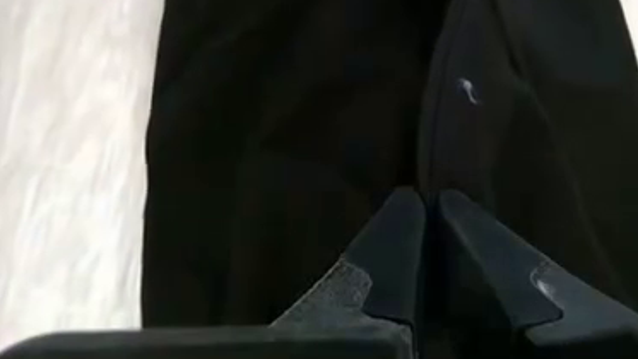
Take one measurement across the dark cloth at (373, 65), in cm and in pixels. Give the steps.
Real size ≈ 24.5 cm
Edges: (158, 67), (635, 64)
Apparent size = √((635 - 158)² + (67 - 64)²) = 477 px
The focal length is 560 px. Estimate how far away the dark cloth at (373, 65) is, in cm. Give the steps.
Distance = focal length · real size / apparent size = 560 · 24.5 / 477 = 28.8 cm
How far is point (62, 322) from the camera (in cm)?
24.1
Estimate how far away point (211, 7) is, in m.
0.279
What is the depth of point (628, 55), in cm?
29.3
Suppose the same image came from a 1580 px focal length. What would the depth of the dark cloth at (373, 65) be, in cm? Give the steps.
Distance = focal length · real size / apparent size = 1580 · 24.5 / 477 = 81.2 cm
